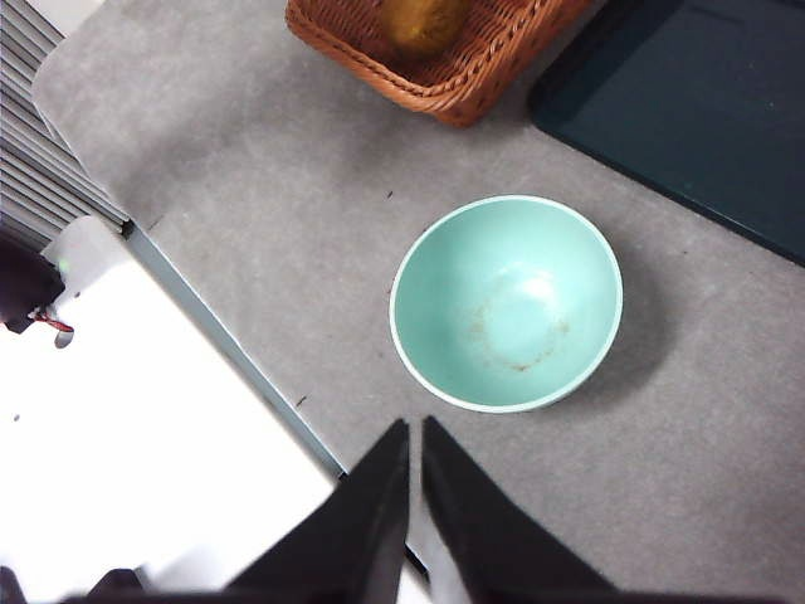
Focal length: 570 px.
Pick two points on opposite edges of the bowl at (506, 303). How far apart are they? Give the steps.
True size ≈ 11.9 cm
Opposite edges: (390, 303), (621, 303)
Size in the image = 621 − 390 = 231 px
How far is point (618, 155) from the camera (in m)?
0.359
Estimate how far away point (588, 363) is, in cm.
27.1
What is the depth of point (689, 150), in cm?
34.4
